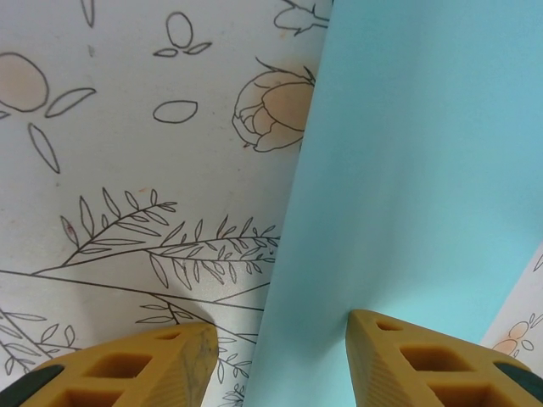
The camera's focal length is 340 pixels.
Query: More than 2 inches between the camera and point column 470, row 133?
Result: yes
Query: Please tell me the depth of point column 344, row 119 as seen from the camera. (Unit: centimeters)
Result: 7.2 centimeters
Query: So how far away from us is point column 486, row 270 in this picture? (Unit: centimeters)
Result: 10.6 centimeters
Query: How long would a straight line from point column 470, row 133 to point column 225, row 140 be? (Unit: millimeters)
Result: 60 millimeters
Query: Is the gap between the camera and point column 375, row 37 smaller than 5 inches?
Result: yes
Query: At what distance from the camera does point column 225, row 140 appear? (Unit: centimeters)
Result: 6.8 centimeters
